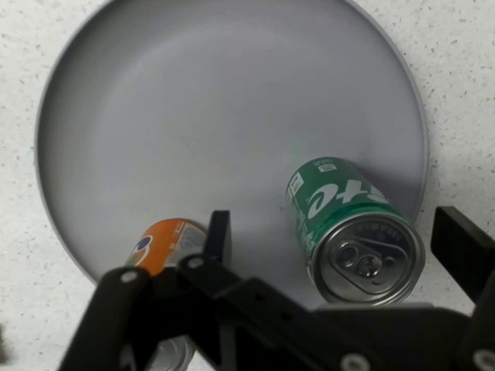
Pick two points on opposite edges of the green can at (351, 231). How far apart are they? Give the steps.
Real span ≈ 5.0 cm
Endpoints: (303, 248), (402, 214)
Apparent span = √((402 - 303)² + (248 - 214)²) = 105 px
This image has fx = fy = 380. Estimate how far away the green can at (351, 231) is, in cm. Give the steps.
Depth = focal length · real span / apparent span = 380 · 5.0 / 105 = 18.1 cm
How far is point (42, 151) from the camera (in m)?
0.26
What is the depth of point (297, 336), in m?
0.08
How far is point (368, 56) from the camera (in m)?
0.25
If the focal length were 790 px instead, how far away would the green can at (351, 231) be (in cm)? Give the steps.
Depth = focal length · real span / apparent span = 790 · 5.0 / 105 = 37.6 cm
